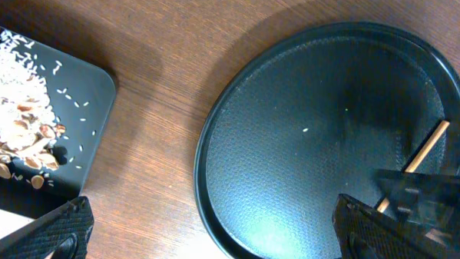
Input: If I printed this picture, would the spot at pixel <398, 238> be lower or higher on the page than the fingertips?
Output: The spot at pixel <398, 238> is lower in the picture.
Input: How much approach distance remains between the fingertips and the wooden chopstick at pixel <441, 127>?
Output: In the gripper's forward direction, the gap from the tips to the wooden chopstick at pixel <441, 127> measures 22.4 cm.
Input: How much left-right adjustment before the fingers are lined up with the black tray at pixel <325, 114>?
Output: Centering the tool tip on the black tray at pixel <325, 114> calls for a sideways translation of 14.2 cm to the right.
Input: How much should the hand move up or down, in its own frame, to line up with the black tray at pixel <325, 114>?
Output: The gripper's vertical error to the black tray at pixel <325, 114>, expressed in its own frame, is 6.0 cm down.
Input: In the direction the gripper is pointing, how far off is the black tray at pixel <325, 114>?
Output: The forward distance from the fingertips along the gripper's axis to the black tray at pixel <325, 114> is 22.0 cm.
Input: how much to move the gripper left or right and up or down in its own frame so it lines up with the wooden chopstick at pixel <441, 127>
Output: To line the gripper up with the wooden chopstick at pixel <441, 127> in its own frame, it should move 30.5 cm to the right and 8.2 cm down.
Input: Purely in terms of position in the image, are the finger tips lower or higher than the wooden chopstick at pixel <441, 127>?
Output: The finger tips are lower in the image.
